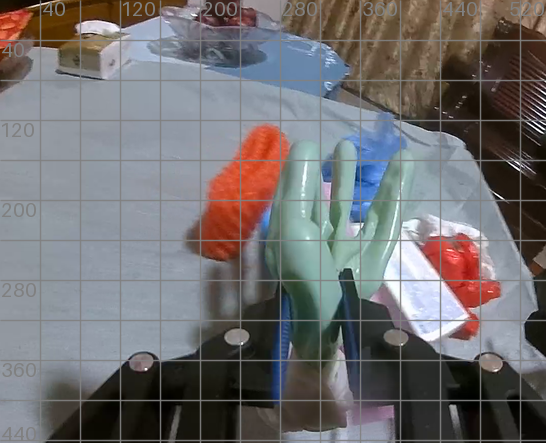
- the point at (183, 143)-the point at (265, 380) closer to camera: The point at (265, 380)
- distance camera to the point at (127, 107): 0.361 metres
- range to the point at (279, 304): 0.098 metres
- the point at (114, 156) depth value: 0.290 metres
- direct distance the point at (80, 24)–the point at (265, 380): 0.604 metres
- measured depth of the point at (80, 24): 0.390 metres
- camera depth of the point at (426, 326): 0.175 metres
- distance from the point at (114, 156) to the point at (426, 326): 0.317 metres
